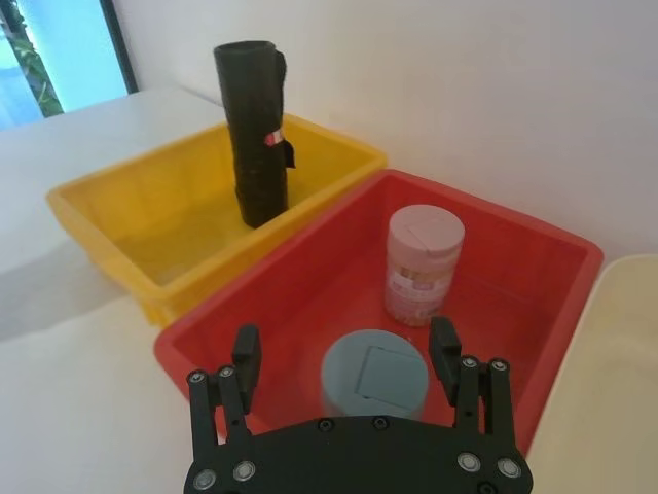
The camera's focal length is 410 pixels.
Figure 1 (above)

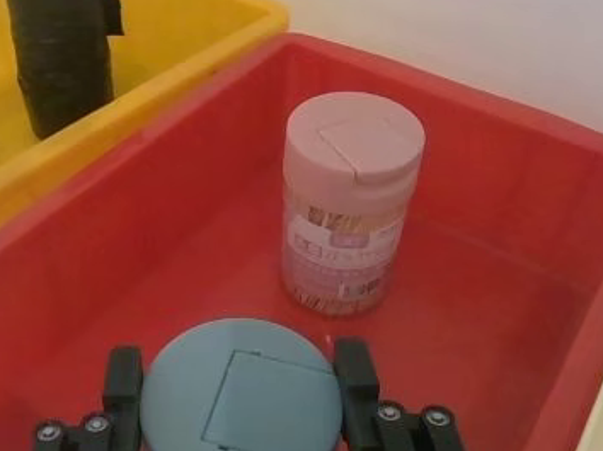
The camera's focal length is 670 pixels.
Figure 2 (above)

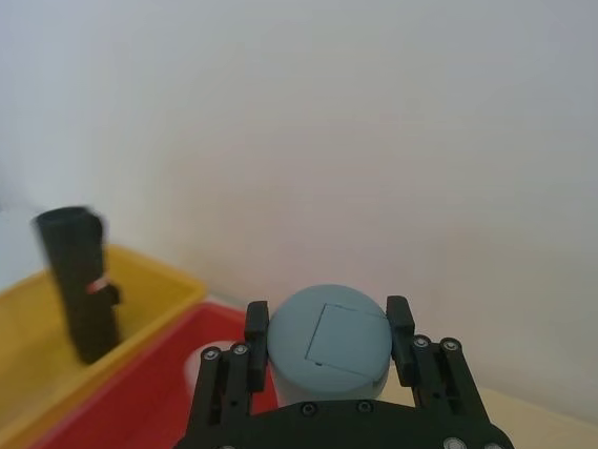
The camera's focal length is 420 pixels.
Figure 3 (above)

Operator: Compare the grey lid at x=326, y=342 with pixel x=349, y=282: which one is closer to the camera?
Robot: The grey lid at x=326, y=342
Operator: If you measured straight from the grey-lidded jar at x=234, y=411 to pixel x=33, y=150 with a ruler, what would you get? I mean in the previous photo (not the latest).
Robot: About 14.1 centimeters
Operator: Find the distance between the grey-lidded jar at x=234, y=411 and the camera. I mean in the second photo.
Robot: About 16.0 centimeters
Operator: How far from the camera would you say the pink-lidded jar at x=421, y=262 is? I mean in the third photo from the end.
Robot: About 26.1 centimeters
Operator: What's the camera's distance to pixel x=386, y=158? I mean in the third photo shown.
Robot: About 33.9 centimeters
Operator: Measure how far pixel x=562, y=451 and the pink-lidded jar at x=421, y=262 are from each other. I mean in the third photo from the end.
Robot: About 14.0 centimeters
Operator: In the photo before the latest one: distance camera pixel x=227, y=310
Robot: About 28.3 centimeters
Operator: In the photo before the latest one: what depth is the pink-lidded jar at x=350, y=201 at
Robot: About 23.9 centimeters
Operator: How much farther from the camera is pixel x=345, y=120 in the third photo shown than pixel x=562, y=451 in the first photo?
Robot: 10.4 centimeters
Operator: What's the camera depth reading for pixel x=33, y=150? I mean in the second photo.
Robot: About 24.5 centimeters
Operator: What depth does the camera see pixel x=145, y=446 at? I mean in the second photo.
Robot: About 15.5 centimeters
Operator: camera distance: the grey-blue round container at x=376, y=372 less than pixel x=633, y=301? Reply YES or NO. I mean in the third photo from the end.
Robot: YES
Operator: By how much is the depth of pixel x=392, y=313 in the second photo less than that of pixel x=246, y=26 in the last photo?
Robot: 6.9 centimeters
